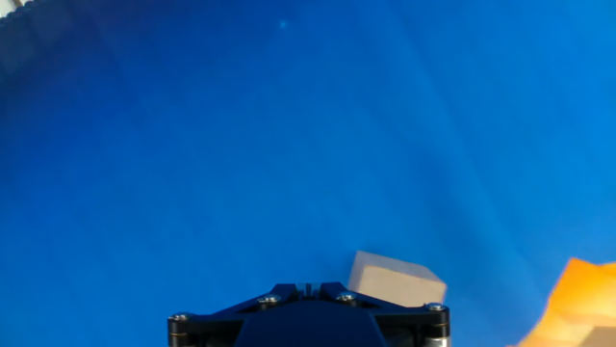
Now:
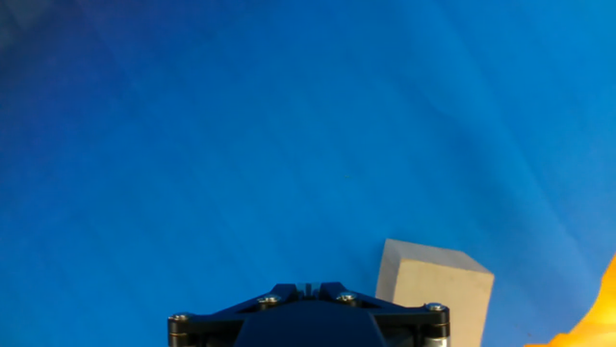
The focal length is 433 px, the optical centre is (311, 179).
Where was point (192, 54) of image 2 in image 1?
[194, 77]
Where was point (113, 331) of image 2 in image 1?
[105, 320]
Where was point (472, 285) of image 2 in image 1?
[425, 293]
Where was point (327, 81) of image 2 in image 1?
[311, 107]
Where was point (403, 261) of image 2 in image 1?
[366, 267]
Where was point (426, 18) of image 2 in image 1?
[400, 59]
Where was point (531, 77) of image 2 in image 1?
[490, 114]
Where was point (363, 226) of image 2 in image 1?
[336, 238]
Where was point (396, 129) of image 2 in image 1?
[369, 153]
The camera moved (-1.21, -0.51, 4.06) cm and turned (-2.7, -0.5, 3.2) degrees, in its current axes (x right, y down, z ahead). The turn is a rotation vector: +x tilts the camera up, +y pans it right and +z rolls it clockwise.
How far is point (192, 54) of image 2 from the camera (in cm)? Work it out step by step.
Same point in image 1: (194, 77)
Lens distortion: small
With the camera's turn undone = (194, 77) rotated by (2.7, 0.5, -3.2) degrees = (191, 62)
Shift in y = 62 − 54 = 8 px, too small to triangulate
Depth ≈ 32.0 cm
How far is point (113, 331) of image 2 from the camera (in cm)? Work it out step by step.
Same point in image 1: (105, 320)
Lens distortion: small
With the camera's turn undone = (105, 320) rotated by (2.7, 0.5, -3.2) degrees = (120, 308)
Shift in y = 308 − 331 = -23 px
Pixels from centre = 308 − 179 = 129 px
Depth = (focal length × move down − pixels from centre × move ahead) / shift = (433 × (-0.51) − 129 × 4.06) / (-23) = (-220.83 − 523.74) / (-23) = -744.57 / (-23) = 32.4 cm
